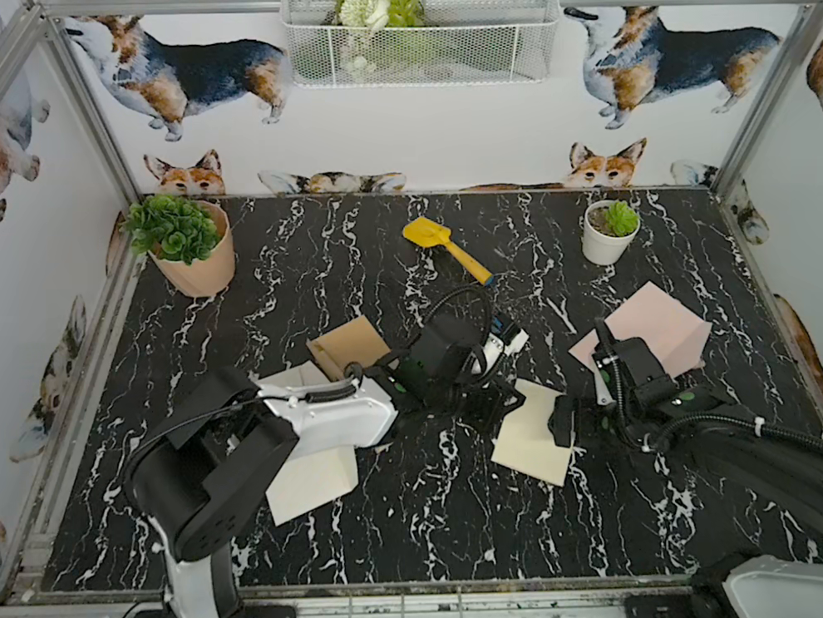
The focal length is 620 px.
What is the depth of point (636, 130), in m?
1.17
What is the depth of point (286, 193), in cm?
127.4
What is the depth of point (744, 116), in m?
1.16
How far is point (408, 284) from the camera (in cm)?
110.3
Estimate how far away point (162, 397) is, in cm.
96.8
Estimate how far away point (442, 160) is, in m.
1.23
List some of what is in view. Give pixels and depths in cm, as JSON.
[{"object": "green plant in terracotta pot", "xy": [191, 244], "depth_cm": 96.2}, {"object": "small plant in white pot", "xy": [609, 226], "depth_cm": 106.0}, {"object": "yellow toy shovel", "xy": [426, 233], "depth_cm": 115.6}]
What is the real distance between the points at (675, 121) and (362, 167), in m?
0.60
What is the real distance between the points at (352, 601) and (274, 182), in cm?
77.4
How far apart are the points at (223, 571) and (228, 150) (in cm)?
80.8
